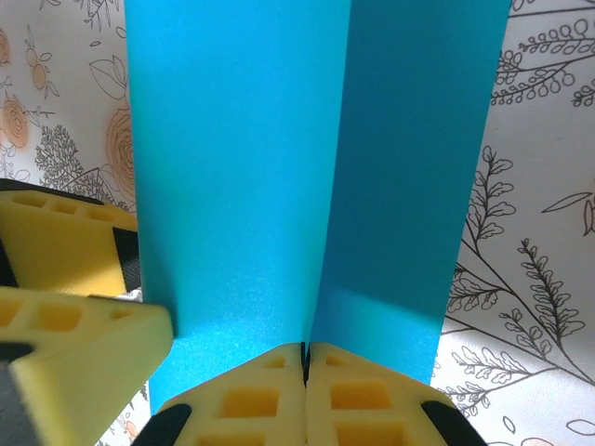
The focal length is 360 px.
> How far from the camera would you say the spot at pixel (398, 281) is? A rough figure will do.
Approx. 0.10 m
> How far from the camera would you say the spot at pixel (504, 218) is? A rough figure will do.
Approx. 0.09 m
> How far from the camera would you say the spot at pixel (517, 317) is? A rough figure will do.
Approx. 0.09 m
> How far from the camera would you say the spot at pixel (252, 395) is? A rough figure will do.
Approx. 0.07 m
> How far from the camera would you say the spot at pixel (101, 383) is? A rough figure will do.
Approx. 0.09 m
